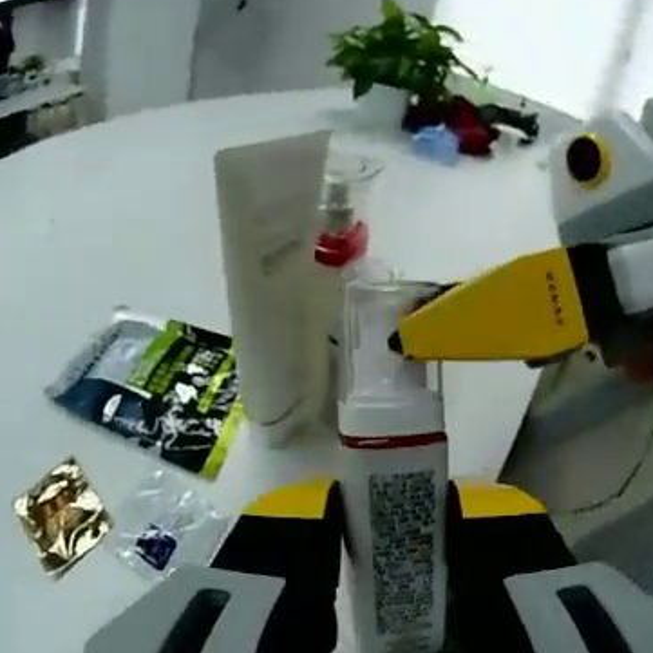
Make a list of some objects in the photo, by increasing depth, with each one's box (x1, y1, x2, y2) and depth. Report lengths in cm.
- white squeeze tube: [215, 130, 329, 445], 13.0 cm
- clear plastic packet: [109, 470, 228, 579], 17.4 cm
- clear plastic packet: [45, 308, 242, 479], 24.4 cm
- blue cloth: [412, 125, 459, 166], 77.9 cm

